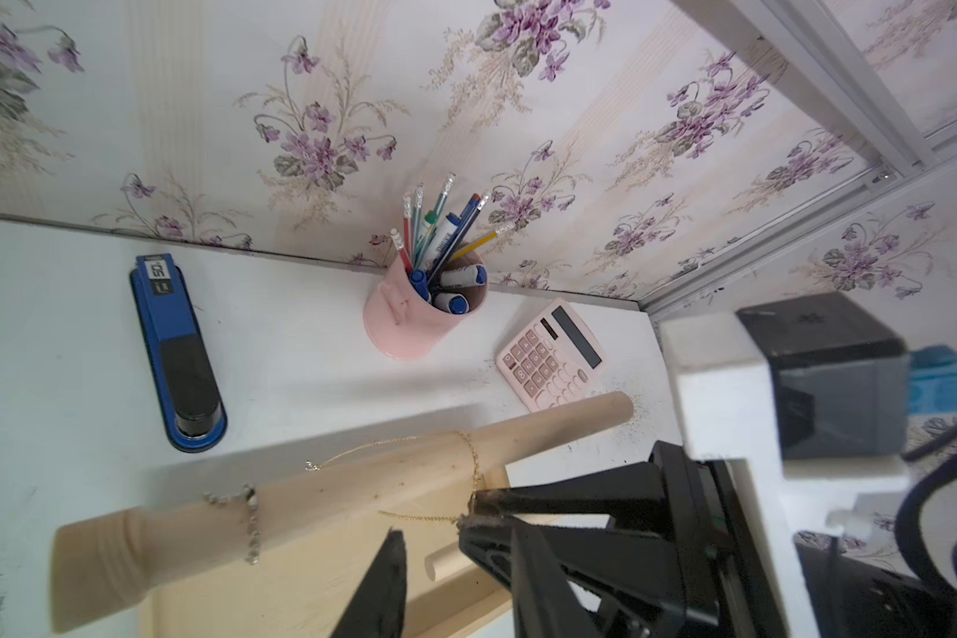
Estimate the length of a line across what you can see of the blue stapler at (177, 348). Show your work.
Real span ~ 15.3 cm
Edges: (155, 255), (202, 451)
Apparent span = sqrt((202 - 155)**2 + (451 - 255)**2) = 202 px
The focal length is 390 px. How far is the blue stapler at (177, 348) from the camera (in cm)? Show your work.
Distance from the camera = focal length * real span / apparent span = 390 * 15.3 / 202 = 29.5 cm
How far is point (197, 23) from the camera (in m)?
0.243
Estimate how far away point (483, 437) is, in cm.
16.8
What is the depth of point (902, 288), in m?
0.516
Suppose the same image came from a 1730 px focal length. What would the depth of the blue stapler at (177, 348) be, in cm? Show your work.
Distance from the camera = focal length * real span / apparent span = 1730 * 15.3 / 202 = 131.0 cm
